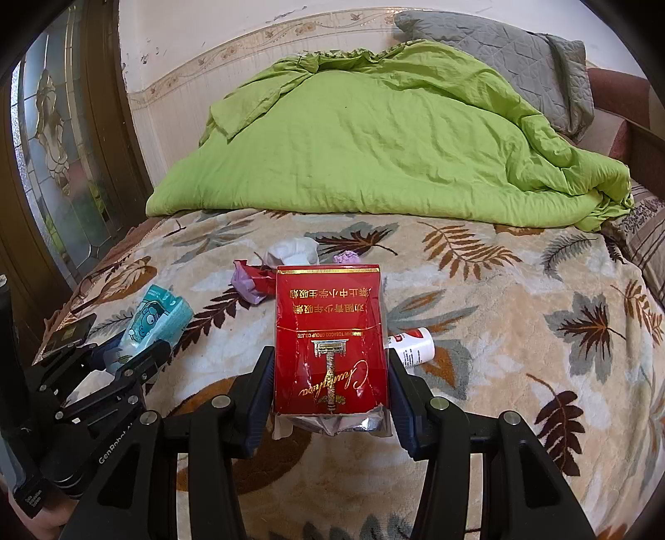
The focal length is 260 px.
Quick one: is the wrapper at (331, 368) under 3 cm wide?
A: Yes
B: No
=> B
Where along the depth axis is the wrapper at (331, 368), counting from the camera?
A: 5.1 cm
B: 10.7 cm
C: 2.4 cm
D: 1.1 cm
=> B
Compute the norm of the vector from the wrapper at (331, 368) to the leaf-pattern blanket at (543, 325).
A: 37.5 cm
B: 24.8 cm
=> B
